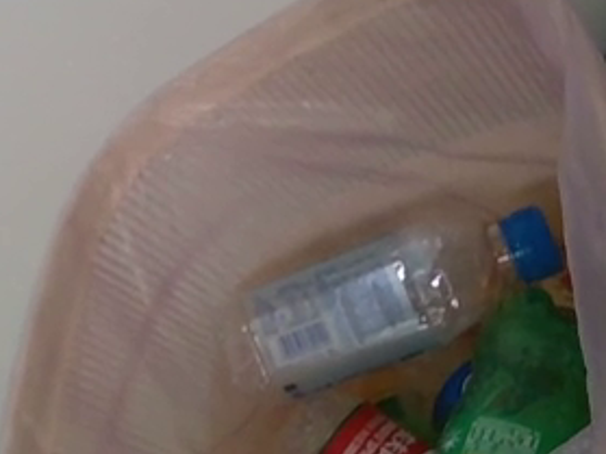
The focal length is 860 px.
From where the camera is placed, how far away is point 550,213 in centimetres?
40.3

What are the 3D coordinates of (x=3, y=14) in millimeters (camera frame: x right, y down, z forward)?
(-195, -138, 538)

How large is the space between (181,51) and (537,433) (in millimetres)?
370

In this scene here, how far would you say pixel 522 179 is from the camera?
40.6 centimetres

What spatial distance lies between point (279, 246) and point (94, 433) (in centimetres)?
14.5

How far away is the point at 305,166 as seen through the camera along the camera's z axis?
0.42 m

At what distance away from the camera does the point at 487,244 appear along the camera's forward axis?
1.336 ft

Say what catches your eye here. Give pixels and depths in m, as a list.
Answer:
- bin [127, 339]: 0.385 m

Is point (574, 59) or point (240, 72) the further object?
point (240, 72)

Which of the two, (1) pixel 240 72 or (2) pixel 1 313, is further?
(2) pixel 1 313

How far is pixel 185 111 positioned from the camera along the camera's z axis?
0.40 meters

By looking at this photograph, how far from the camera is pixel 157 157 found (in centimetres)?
40.5

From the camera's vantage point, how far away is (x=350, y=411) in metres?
0.42

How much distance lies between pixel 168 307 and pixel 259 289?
0.147 feet

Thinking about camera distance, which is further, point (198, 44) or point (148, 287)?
point (198, 44)

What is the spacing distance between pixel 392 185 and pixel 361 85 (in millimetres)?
67

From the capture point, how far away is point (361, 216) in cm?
44.7

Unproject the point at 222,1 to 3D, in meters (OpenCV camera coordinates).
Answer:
(-0.055, -0.155, 0.579)
